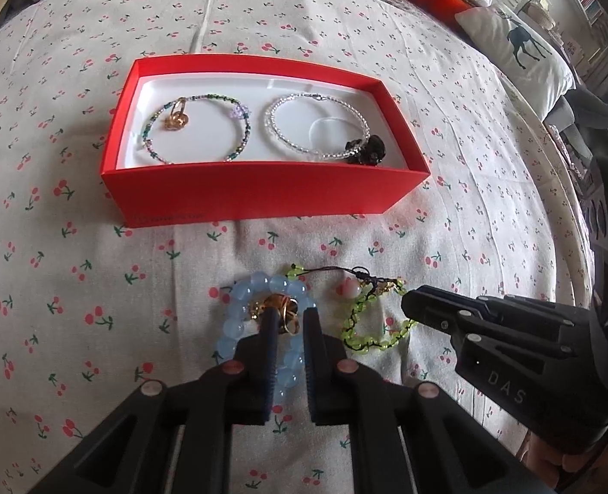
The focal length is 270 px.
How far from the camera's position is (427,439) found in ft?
0.166

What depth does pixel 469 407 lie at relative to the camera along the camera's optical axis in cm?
15.3

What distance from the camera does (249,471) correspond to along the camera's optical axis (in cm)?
10.3

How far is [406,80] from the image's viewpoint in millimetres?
283

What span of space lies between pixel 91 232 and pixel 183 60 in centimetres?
11.9

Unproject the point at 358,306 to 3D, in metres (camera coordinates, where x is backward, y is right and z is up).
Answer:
(-0.163, 0.034, -0.038)

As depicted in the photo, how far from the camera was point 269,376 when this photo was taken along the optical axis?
7.6 centimetres

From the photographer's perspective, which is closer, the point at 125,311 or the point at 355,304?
the point at 125,311

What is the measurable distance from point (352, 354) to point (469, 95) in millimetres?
471

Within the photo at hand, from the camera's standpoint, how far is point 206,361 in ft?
0.404

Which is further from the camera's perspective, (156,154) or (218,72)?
(218,72)

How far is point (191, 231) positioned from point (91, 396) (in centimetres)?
11.7

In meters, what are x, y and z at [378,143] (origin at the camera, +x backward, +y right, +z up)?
(-0.144, 0.045, 0.061)

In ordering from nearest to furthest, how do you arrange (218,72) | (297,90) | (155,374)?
(155,374) < (218,72) < (297,90)

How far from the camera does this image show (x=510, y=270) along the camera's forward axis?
230 millimetres

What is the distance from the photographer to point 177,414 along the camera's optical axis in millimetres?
60

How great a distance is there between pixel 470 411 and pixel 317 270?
0.175 m

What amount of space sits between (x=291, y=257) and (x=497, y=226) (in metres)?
0.247

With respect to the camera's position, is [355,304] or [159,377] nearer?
[159,377]

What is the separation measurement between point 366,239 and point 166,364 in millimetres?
146

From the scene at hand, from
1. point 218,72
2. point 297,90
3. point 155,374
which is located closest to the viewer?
point 155,374

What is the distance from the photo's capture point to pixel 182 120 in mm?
125

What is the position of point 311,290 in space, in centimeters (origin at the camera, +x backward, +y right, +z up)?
(-15.7, 0.5, -2.6)
